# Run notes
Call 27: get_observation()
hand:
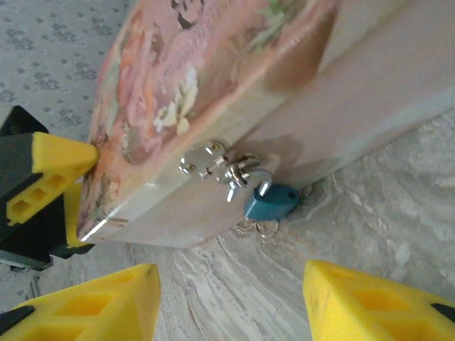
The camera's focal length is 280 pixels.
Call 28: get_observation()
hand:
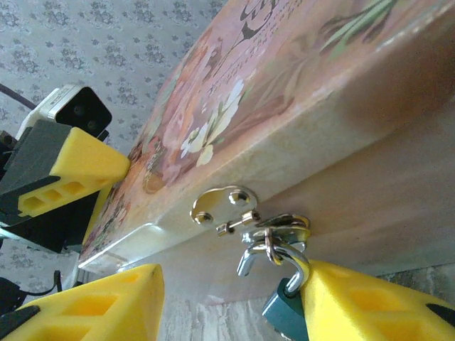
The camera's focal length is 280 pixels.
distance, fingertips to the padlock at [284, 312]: 0.020m
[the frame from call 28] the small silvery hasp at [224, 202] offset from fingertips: left by 0.002m; up by 0.033m; back by 0.006m
